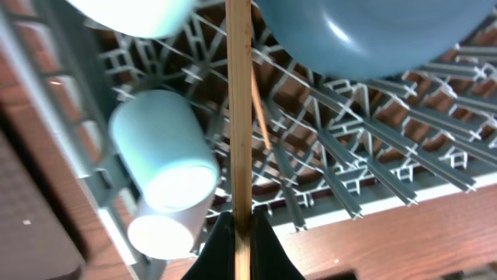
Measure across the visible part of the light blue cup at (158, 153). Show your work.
Physical size ~ 6.2 cm
Edge pixels: (127, 169), (201, 132)
Apparent size = sqrt((201 - 127)**2 + (169 - 132)**2) = 83 px
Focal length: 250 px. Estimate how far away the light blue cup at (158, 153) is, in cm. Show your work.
Depth = focal length * physical size / apparent size = 250 * 6.2 / 83 = 18.7 cm
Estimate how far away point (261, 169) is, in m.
0.297
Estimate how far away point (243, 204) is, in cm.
9.3
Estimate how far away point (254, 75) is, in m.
0.267
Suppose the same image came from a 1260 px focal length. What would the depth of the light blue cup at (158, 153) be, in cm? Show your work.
Depth = focal length * physical size / apparent size = 1260 * 6.2 / 83 = 94.1 cm
